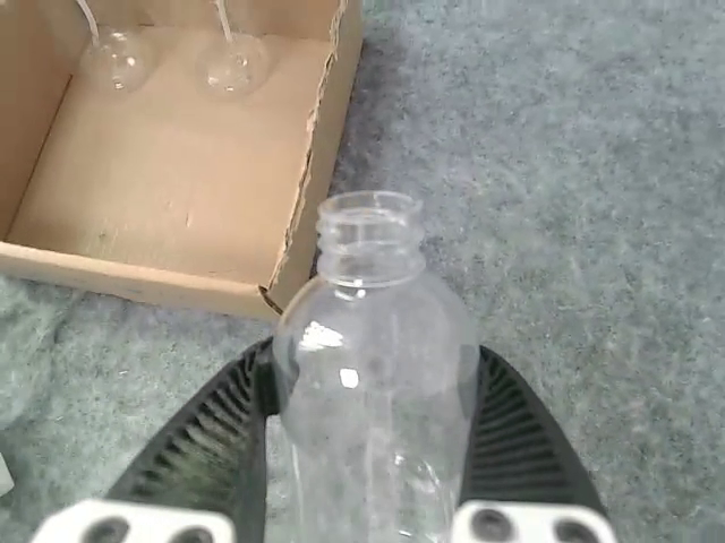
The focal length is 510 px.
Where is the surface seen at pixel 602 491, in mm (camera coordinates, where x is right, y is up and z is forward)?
(84, -81, 190)

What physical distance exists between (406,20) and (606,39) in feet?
0.34

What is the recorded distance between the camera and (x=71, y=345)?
0.760ft

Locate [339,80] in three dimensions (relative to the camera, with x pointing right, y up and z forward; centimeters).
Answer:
(-1.5, 8.4, 22.4)

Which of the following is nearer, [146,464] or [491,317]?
[146,464]

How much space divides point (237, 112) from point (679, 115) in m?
0.21

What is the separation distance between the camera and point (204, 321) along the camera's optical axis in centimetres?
22.9

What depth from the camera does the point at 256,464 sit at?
0.311 feet

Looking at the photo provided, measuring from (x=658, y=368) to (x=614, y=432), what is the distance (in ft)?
0.10

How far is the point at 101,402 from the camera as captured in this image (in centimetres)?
22.2

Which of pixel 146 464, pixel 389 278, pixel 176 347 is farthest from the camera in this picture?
pixel 176 347

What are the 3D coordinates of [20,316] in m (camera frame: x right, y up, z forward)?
(-0.164, -0.020, 0.238)

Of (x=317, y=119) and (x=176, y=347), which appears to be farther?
(x=176, y=347)

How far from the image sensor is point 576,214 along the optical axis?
0.23 metres

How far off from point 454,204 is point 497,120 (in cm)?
4.9

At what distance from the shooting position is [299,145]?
0.25 metres

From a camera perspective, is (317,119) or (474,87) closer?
(317,119)

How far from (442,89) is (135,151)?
0.16 m

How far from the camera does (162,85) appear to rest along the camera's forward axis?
0.897ft

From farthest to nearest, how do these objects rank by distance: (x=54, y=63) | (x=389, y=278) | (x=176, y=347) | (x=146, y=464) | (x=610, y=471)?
(x=54, y=63), (x=176, y=347), (x=610, y=471), (x=389, y=278), (x=146, y=464)

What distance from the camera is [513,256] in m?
0.22

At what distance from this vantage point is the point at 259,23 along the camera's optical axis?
26.0 centimetres

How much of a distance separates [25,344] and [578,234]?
253mm
